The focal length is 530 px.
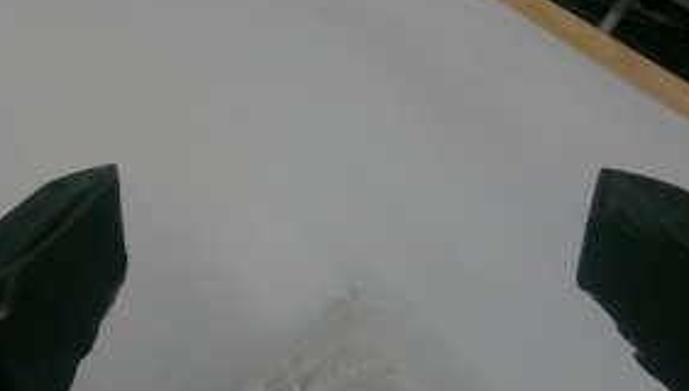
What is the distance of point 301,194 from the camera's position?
26.6 cm

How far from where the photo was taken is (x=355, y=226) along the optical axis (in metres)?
0.262

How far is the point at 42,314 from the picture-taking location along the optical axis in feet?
0.214

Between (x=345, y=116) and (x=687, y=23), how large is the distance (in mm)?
1599

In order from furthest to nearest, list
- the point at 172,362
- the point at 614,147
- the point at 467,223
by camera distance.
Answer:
the point at 614,147, the point at 467,223, the point at 172,362

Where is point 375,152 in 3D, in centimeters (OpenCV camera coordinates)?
(1.6, -2.4, 29.6)

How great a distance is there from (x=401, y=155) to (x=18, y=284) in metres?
0.253

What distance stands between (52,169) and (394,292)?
0.168 metres

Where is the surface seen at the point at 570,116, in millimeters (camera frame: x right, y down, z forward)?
(148, -53, 362)

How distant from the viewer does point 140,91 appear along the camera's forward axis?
28.0cm

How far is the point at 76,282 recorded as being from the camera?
0.241ft

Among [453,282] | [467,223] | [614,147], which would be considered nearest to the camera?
[453,282]

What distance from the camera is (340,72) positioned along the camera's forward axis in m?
0.332

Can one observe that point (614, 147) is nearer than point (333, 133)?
No

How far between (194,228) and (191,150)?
47 mm

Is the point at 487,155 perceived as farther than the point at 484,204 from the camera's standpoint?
Yes

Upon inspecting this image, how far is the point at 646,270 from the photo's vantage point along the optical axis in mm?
78

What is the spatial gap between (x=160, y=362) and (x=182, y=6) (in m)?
0.234

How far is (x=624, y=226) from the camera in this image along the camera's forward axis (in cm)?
8.2

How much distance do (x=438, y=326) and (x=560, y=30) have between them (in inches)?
12.51

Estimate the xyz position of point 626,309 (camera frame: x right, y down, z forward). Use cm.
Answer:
(4.1, 1.6, 8.2)

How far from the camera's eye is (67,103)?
0.856ft

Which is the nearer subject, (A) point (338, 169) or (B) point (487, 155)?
(A) point (338, 169)
